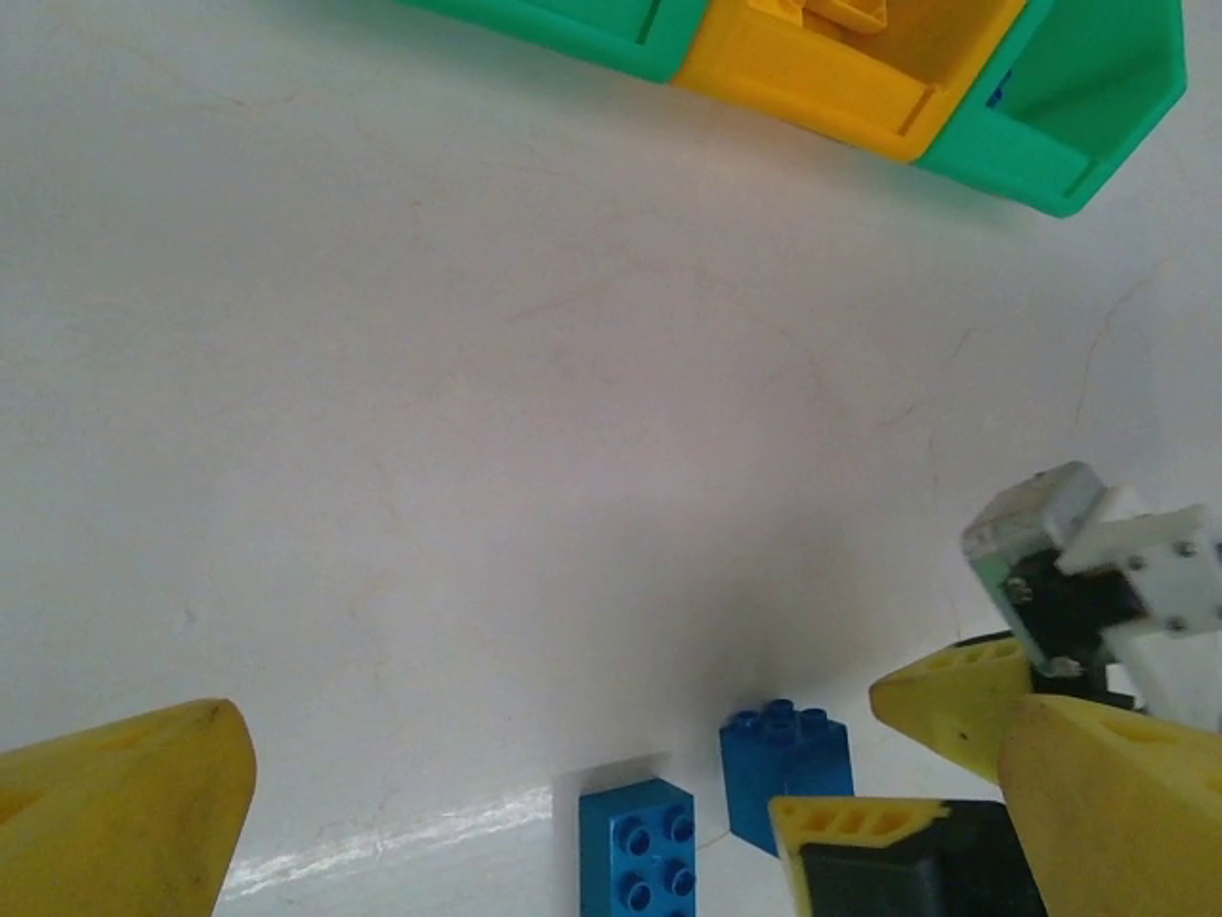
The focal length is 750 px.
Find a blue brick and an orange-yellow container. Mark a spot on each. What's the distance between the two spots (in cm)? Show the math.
Blue brick: pixel (638, 830), depth ≈ 22.1 cm
Orange-yellow container: pixel (875, 77), depth ≈ 26.5 cm
Offset across the image ≈ 26.0 cm
Depth offset = 26.5 - 22.1 = 4.4 cm
Distance = sqrt(offset across the image^2 + depth offset^2) = sqrt(26.0^2 + 4.4^2) = 26.4 cm
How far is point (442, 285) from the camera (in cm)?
22.4
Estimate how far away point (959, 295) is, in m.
0.36
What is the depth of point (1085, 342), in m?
0.41
